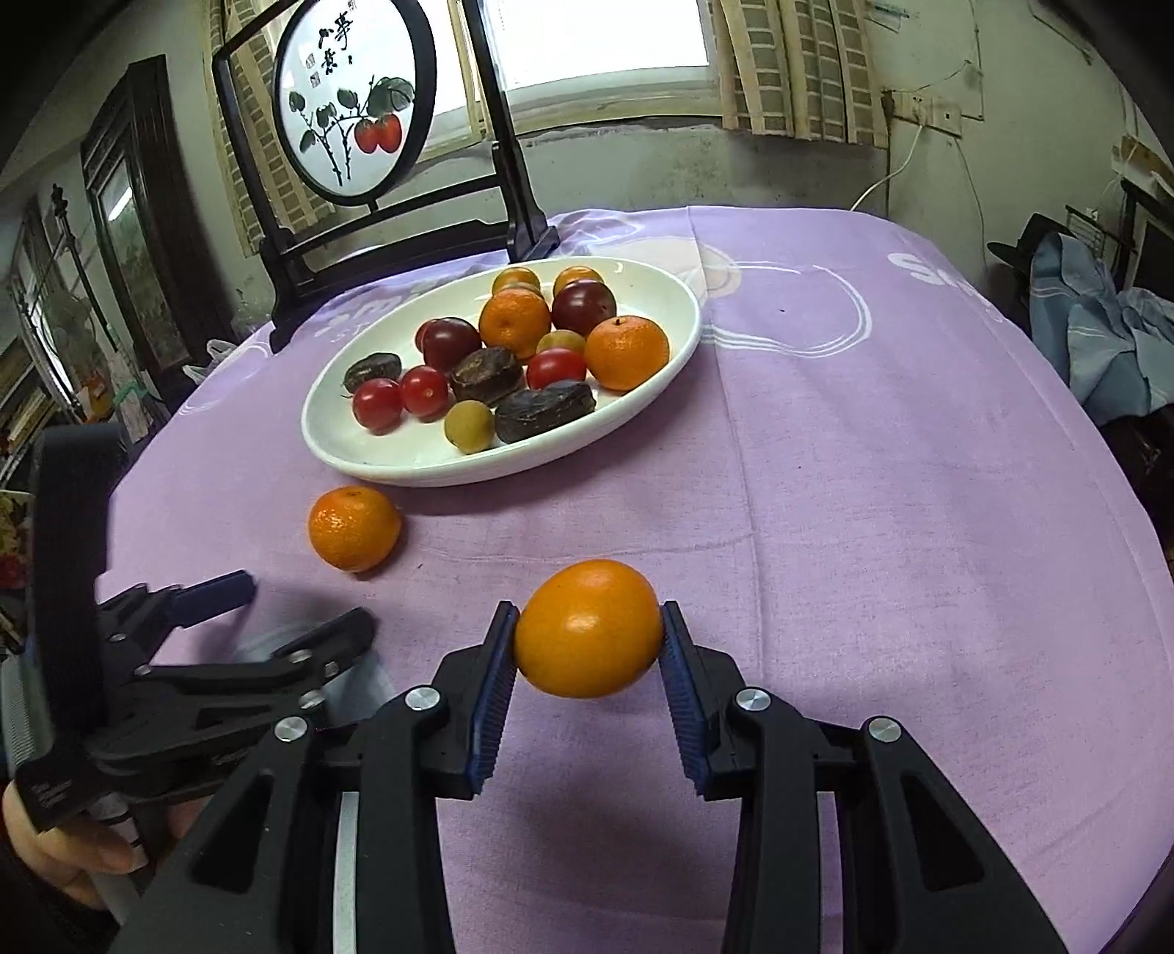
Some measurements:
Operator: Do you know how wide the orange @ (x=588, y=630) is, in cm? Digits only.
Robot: 3.5
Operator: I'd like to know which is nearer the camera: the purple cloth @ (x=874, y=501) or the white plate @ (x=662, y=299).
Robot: purple cloth
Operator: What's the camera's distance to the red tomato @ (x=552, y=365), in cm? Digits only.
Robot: 22.1
